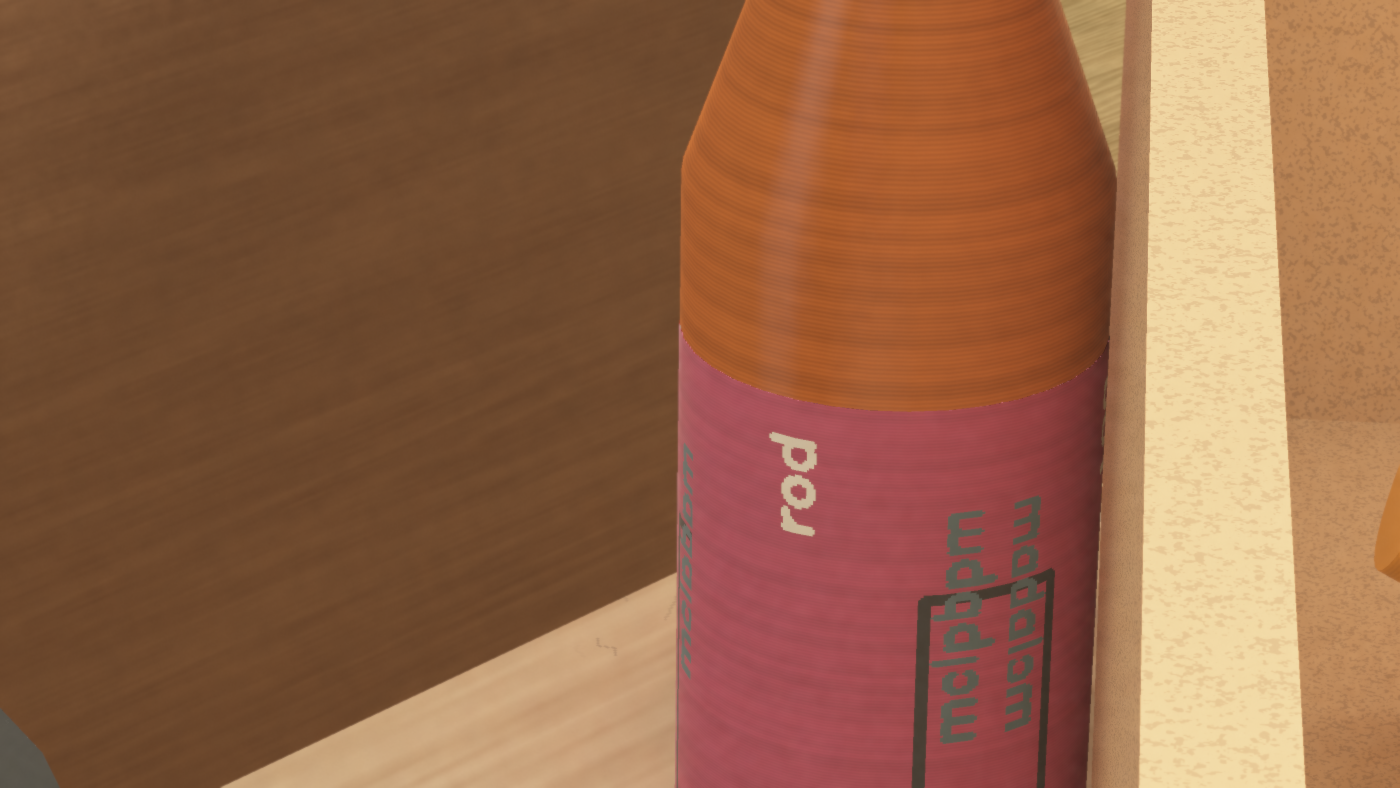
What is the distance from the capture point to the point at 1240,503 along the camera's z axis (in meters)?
0.335

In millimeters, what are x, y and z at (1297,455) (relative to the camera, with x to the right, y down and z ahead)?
(114, 12, 859)

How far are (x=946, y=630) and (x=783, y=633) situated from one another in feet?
0.074

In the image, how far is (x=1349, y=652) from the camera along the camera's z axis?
785 millimetres

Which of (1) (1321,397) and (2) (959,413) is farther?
(1) (1321,397)

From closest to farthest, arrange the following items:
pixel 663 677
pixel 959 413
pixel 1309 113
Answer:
1. pixel 959 413
2. pixel 663 677
3. pixel 1309 113

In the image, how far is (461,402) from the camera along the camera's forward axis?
121.6 cm

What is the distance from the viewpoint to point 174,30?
1098mm

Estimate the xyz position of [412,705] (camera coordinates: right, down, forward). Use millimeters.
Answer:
(-49, 53, 769)

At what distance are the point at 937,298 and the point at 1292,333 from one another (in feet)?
0.926

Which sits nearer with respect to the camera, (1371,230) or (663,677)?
(663,677)

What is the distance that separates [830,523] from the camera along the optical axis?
612 millimetres

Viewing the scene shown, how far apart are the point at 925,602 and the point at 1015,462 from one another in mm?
23

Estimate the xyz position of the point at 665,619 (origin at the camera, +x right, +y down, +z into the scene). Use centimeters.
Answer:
(-0.6, 4.0, 80.0)

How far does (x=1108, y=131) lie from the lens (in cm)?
271.6

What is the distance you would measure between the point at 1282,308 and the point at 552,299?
1.303ft

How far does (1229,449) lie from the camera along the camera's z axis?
0.343 metres

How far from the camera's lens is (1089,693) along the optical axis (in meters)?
0.648

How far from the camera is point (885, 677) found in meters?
0.620

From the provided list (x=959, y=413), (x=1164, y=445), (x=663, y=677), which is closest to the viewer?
(x=1164, y=445)

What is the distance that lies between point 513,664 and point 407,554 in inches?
17.19

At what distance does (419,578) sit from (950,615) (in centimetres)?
61.7

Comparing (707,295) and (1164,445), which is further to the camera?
(707,295)
